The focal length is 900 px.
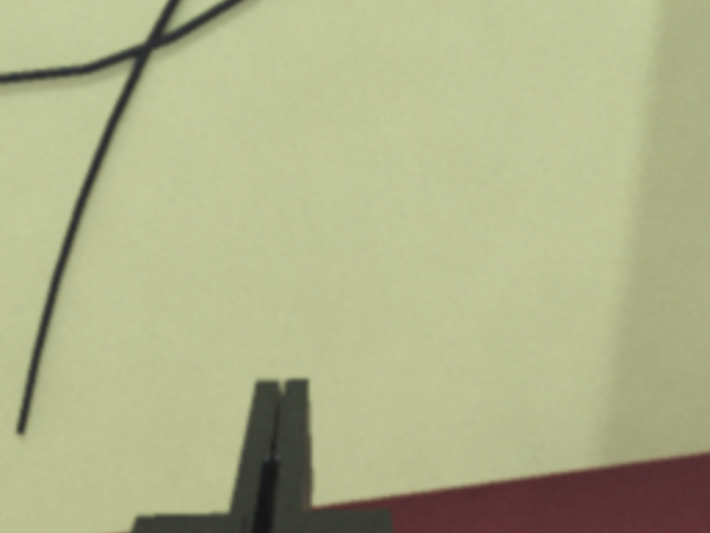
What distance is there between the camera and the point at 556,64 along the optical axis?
33.7cm

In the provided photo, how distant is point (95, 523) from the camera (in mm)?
392

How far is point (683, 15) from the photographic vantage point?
332 mm

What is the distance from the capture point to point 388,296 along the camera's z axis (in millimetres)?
362

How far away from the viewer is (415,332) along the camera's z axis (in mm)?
366

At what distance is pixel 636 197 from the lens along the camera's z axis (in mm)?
351

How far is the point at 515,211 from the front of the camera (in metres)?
0.352
